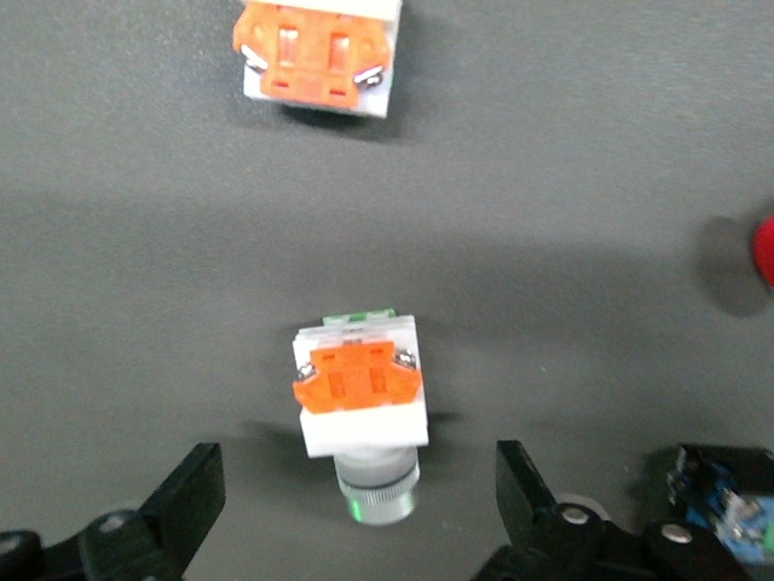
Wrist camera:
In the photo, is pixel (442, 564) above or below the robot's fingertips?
Below
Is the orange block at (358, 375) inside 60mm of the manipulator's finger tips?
Yes
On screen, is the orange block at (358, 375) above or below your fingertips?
Above
